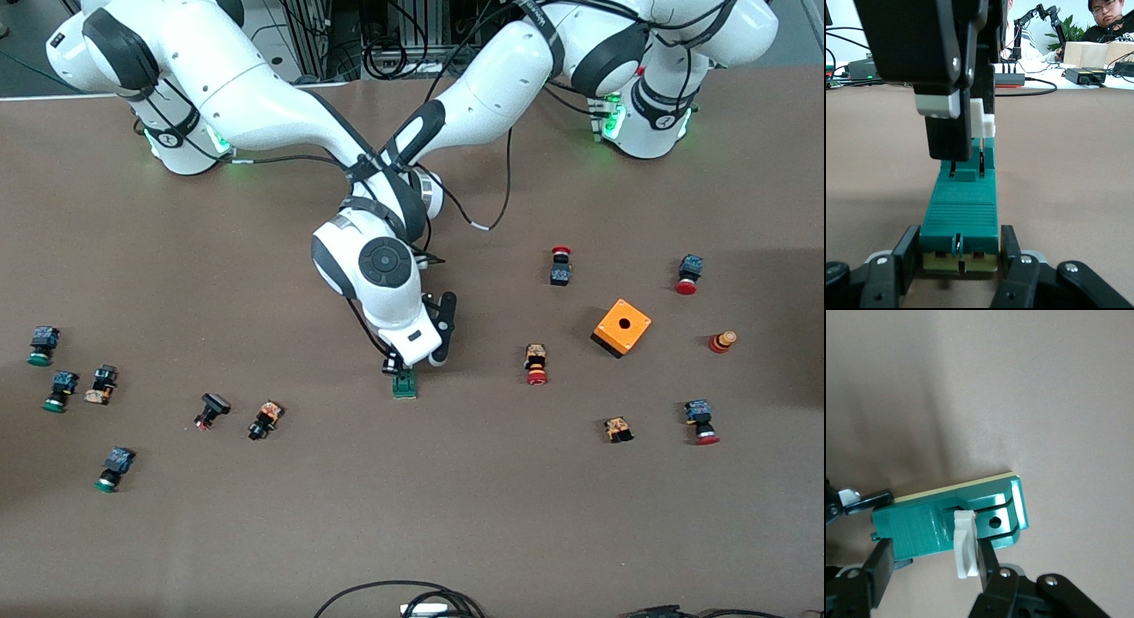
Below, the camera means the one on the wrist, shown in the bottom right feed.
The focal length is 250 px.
Let me know the depth of the switch at (916, 525). Answer in cm. Round it. Reply in plain English.
The switch at (916, 525) appears at a camera distance of 19 cm.

The switch at (916, 525) - right of the hand or not? (Y/N)
N

